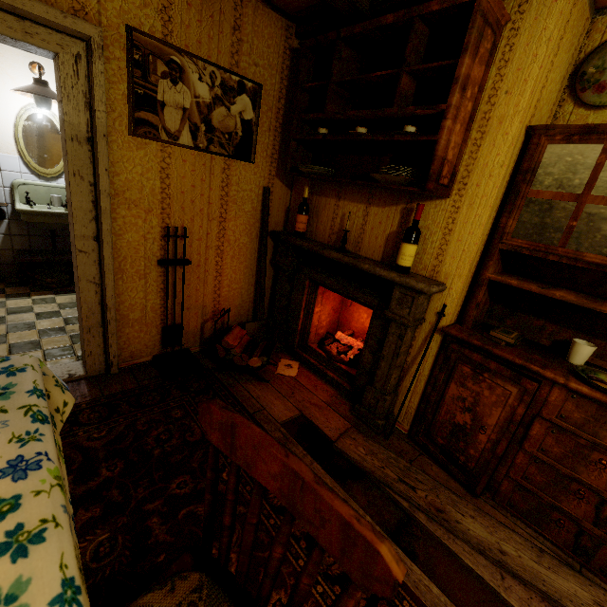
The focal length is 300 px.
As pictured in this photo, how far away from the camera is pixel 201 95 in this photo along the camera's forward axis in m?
2.21

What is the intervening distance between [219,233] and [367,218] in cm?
129

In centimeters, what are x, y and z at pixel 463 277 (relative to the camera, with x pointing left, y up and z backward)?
(-104, 17, -198)

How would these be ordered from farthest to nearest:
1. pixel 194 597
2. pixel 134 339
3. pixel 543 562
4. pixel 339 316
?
pixel 339 316 → pixel 134 339 → pixel 543 562 → pixel 194 597

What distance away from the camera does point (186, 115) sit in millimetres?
2195

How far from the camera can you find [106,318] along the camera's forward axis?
7.57 ft

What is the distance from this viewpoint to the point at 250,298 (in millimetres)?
3215

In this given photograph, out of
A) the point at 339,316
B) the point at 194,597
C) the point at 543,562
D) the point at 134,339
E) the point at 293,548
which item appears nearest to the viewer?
the point at 194,597

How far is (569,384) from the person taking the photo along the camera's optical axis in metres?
1.59

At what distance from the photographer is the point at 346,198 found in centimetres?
258

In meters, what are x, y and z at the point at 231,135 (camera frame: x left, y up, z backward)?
(0.58, 1.37, -2.46)

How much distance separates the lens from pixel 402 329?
2.18m

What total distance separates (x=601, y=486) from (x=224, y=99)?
11.1 ft

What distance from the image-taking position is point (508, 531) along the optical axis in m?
1.74

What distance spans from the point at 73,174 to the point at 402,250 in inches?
85.6

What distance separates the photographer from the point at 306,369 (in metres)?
3.04

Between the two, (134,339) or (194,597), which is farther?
(134,339)

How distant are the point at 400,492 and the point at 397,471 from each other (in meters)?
0.14

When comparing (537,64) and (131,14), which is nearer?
(537,64)

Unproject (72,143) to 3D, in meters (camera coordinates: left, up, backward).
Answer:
(1.40, 0.97, -1.84)

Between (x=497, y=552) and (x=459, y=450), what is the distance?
0.54 meters

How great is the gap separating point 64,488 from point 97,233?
5.90 feet
